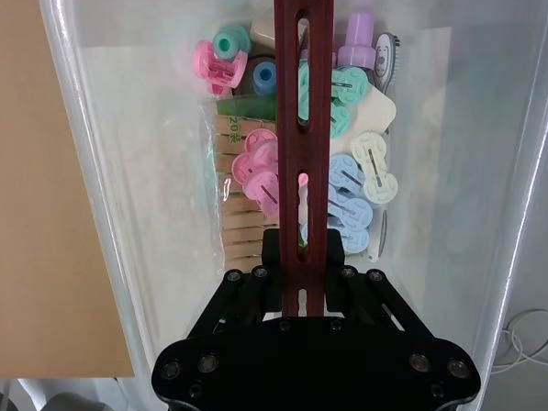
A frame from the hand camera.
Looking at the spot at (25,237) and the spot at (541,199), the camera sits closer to the spot at (25,237).
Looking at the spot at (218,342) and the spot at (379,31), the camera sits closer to the spot at (218,342).
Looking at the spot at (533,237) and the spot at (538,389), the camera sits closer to the spot at (533,237).
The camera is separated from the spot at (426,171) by 30.8 centimeters.
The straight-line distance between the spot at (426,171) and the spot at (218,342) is 25.5 centimeters.
